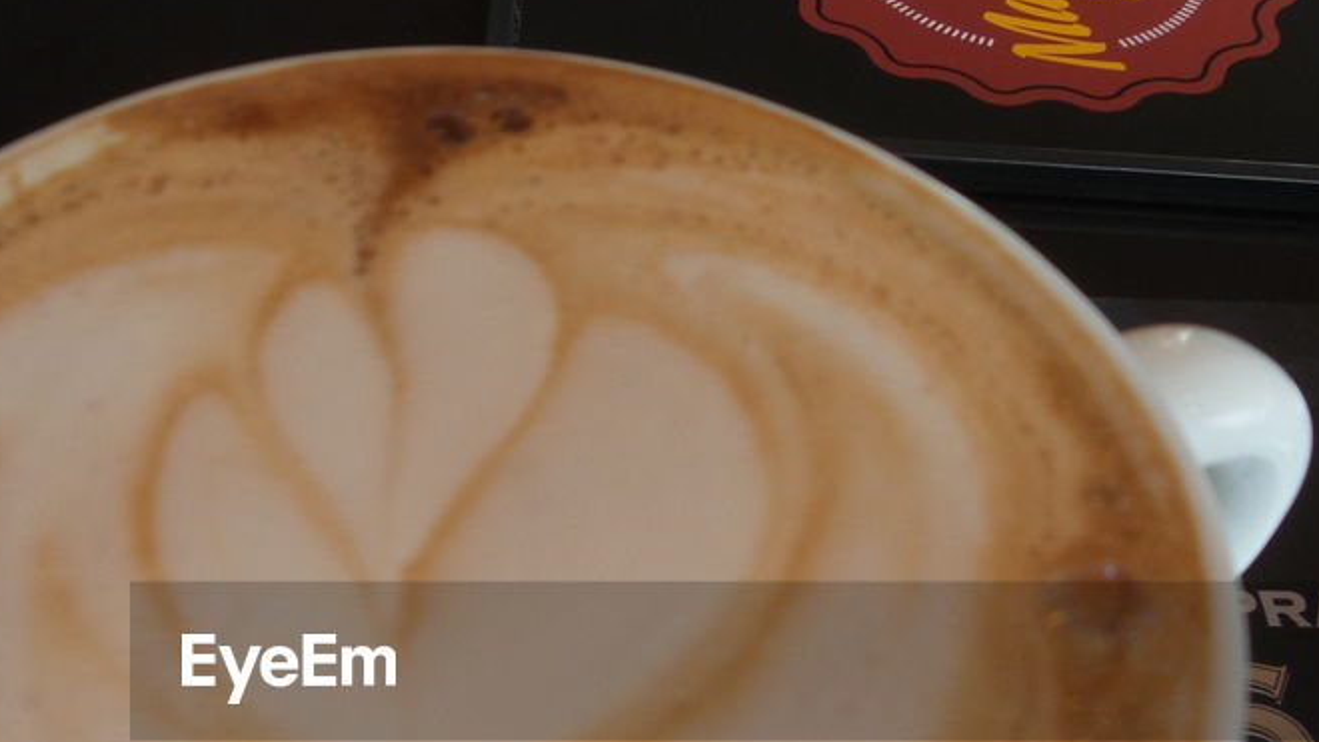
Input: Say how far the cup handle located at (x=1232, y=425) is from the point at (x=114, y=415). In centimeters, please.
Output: 8.2 centimetres or so.
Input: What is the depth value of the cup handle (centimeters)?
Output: The cup handle sits about 14.3 centimetres away.
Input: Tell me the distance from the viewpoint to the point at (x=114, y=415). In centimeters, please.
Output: It's 13.6 centimetres away.
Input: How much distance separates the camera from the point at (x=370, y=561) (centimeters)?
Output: About 13.0 centimetres.
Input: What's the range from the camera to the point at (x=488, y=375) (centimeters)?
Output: 13.9 centimetres from the camera.
